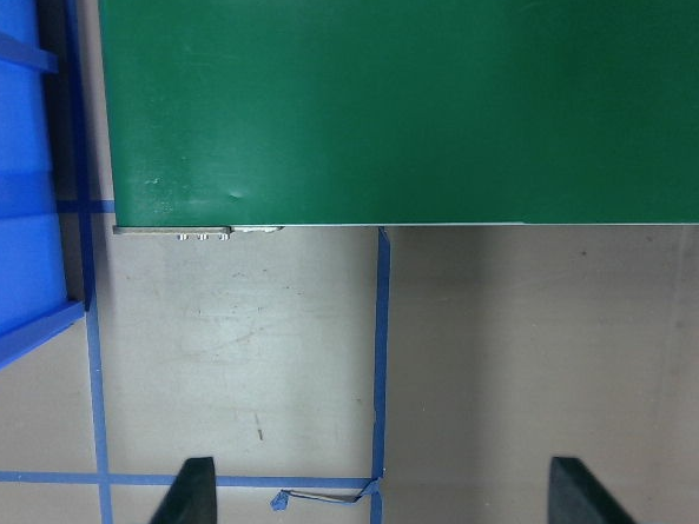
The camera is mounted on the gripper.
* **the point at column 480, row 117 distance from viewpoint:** 0.354m.
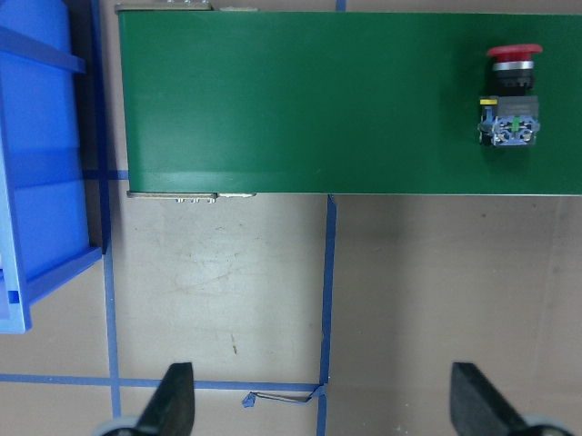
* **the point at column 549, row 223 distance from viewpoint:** 0.444m.
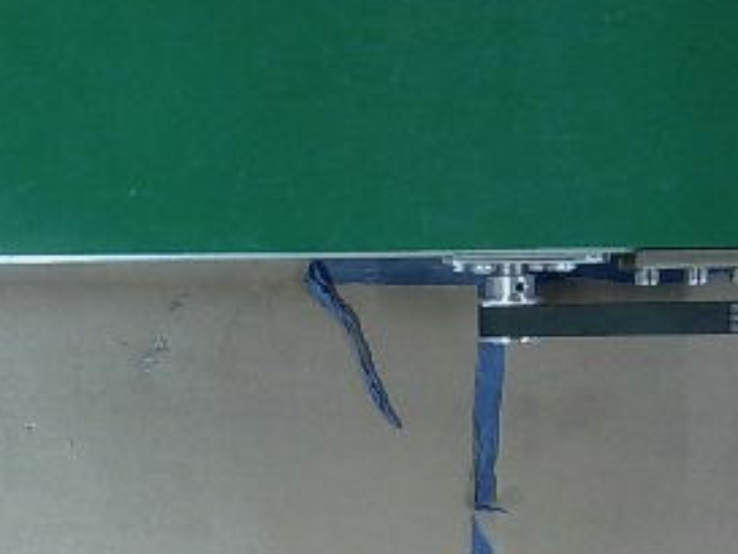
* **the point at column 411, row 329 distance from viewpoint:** 0.444m.
